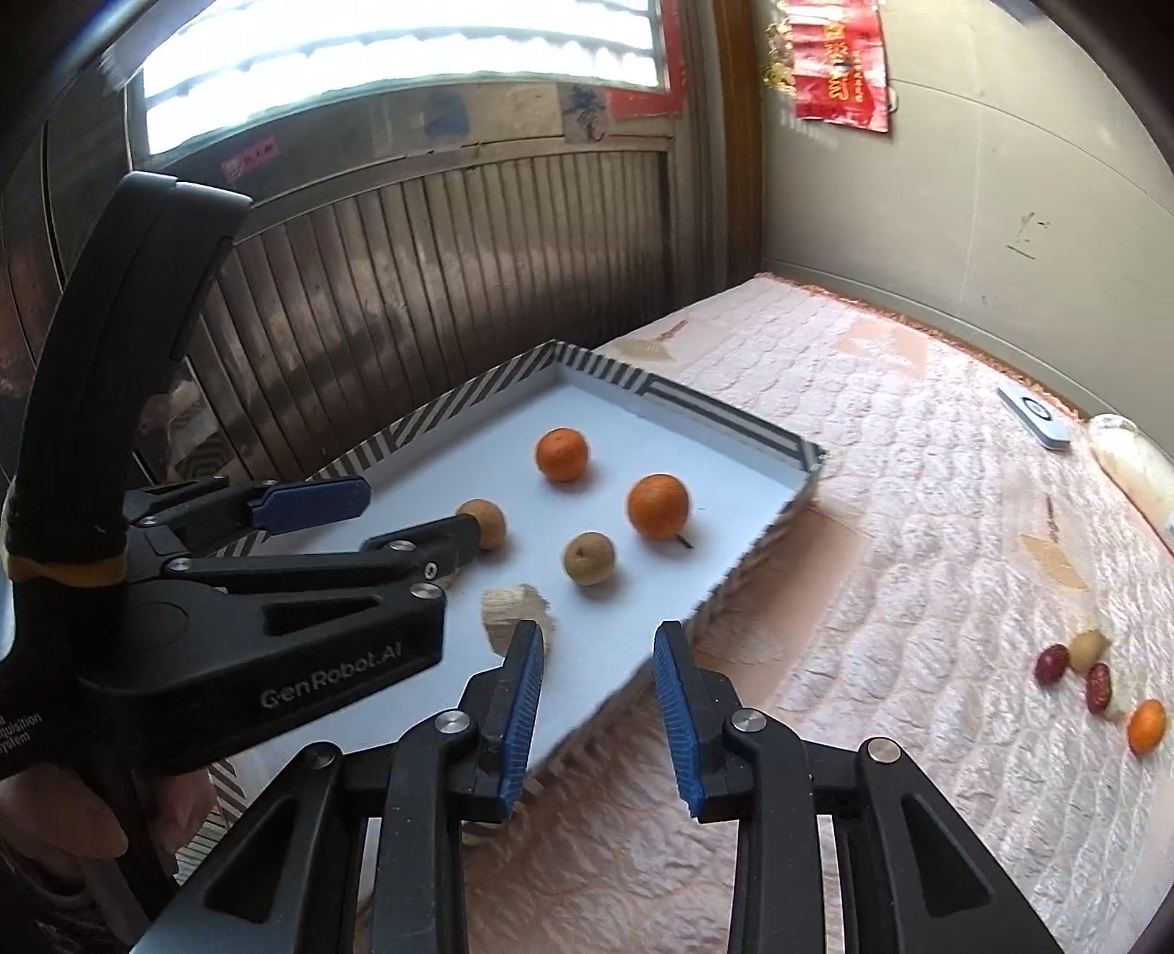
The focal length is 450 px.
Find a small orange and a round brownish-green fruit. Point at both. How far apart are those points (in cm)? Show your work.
Small orange: at (658, 501), depth ≈ 21.1 cm
Round brownish-green fruit: at (588, 558), depth ≈ 20.1 cm
Offset across the image ≈ 4.2 cm
Depth offset = 21.1 − 20.1 = 1.0 cm
Straight-line distance = √(offset across the image² + depth offset²) = √(4.2² + 1.0²) = 4.3 cm
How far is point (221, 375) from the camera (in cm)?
24.9
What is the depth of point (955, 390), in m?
0.323
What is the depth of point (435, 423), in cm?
29.3
